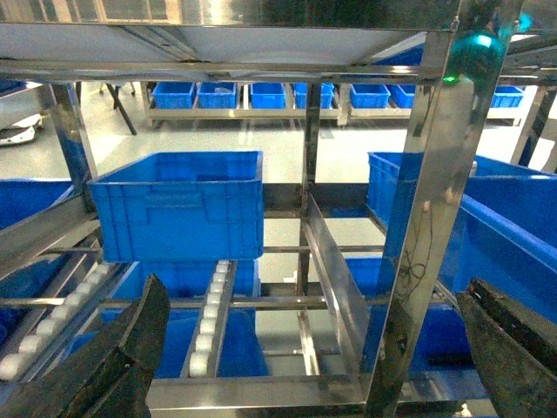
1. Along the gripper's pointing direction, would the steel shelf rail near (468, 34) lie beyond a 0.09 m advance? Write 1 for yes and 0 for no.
1
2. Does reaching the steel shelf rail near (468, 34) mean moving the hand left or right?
right
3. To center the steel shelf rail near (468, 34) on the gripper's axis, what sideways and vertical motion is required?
0.100 m right and 0.058 m up
